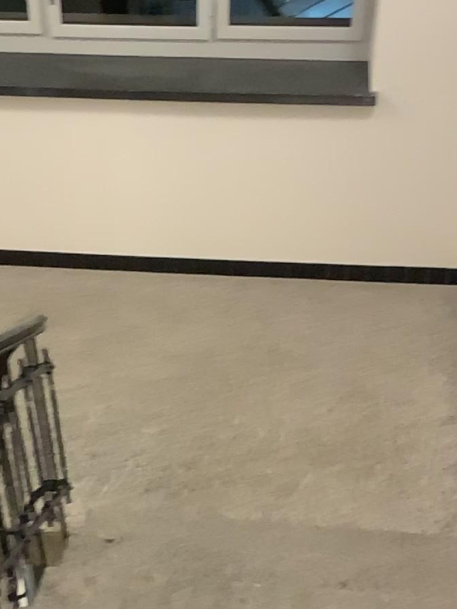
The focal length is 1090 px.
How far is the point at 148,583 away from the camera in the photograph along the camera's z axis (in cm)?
344

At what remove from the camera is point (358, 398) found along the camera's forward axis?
4.90 meters

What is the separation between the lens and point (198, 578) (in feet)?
11.5

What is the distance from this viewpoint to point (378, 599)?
3.38m

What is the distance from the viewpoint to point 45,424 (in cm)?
360

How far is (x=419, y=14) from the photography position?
16.2 ft

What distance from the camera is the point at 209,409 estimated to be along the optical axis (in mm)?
4827
